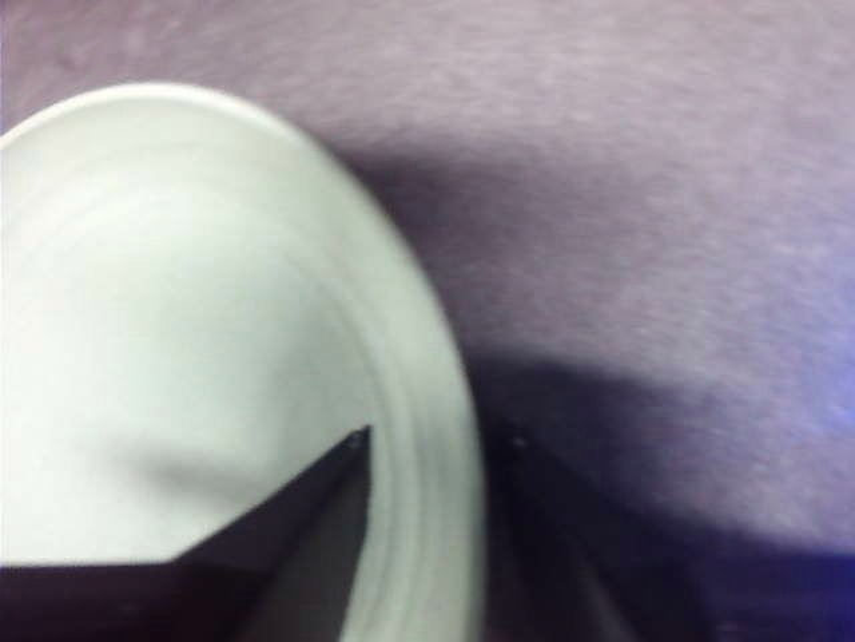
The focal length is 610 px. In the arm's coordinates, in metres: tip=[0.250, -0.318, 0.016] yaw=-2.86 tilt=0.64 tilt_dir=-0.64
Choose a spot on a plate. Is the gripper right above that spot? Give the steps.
Plate: pixel (175, 308)
Going straight down, the gripper lands at: (437, 444)
Offset right in the picture ≈ -0.072 m
Offset up in the picture ≈ 0.035 m
Picture right, in the arm's axes = (cos(yaw), sin(yaw)) = (cos(-2.86), sin(-2.86)) = (-0.961, -0.278)
Picture up, in the arm's axes = (-sin(yaw), cos(yaw)) = (0.278, -0.961)
Move = offset right × picture right + offset up × picture up = -0.072 × (-0.961, -0.278) + 0.035 × (0.278, -0.961) = (0.079, -0.014) m
Target = tip + move = (0.250, -0.318) + (0.079, -0.014) = (0.329, -0.332) m
Length of the move = √(0.079² + (-0.014)²) = 0.080 m
Lined up (within 0.02 m)? 0.080 ≥ 0.02, so no
